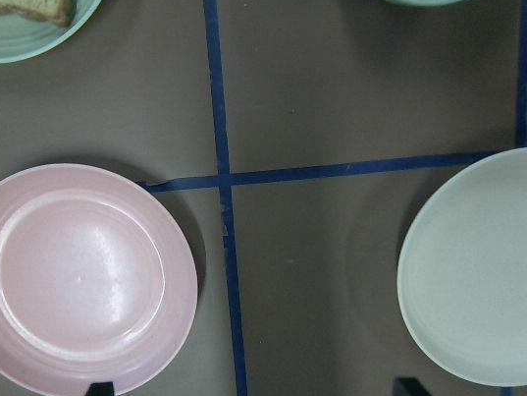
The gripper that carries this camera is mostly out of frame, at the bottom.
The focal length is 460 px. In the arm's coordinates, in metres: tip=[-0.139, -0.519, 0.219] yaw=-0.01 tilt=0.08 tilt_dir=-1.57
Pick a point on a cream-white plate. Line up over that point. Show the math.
Cream-white plate: at (474, 268)
Where the gripper would land: (231, 242)
Error right in the image ≈ 0.204 m
Error up in the image ≈ -0.024 m
Image right, in the arm's axes = (cos(yaw), sin(yaw)) = (cos(-0.01), sin(-0.01)) = (1.000, -0.010)
Image up, in the arm's axes = (-sin(yaw), cos(yaw)) = (0.010, 1.000)
Move = error right * image right + error up * image up = 0.204 * (1.000, -0.010) + (-0.024) * (0.010, 1.000) = (0.204, -0.026) m
New position = tip + move = (-0.139, -0.519) + (0.204, -0.026) = (0.065, -0.545) m
Distance to move = sqrt(0.204^2 + (-0.026)^2) = 0.206 m
Already lined up (within 0.02 m)? 0.206 >= 0.02, so no
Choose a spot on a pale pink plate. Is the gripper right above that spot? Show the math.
Pale pink plate: at (77, 278)
Where the gripper would land: (231, 242)
Error right in the image ≈ -0.134 m
Error up in the image ≈ -0.028 m
Image right, in the arm's axes = (cos(yaw), sin(yaw)) = (cos(-0.01), sin(-0.01)) = (1.000, -0.010)
Image up, in the arm's axes = (-sin(yaw), cos(yaw)) = (0.010, 1.000)
Move = error right * image right + error up * image up = -0.134 * (1.000, -0.010) + (-0.028) * (0.010, 1.000) = (-0.134, -0.027) m
New position = tip + move = (-0.139, -0.519) + (-0.134, -0.027) = (-0.273, -0.546) m
Distance to move = sqrt((-0.134)^2 + (-0.027)^2) = 0.137 m
Lined up (within 0.02 m)? 0.137 >= 0.02, so no
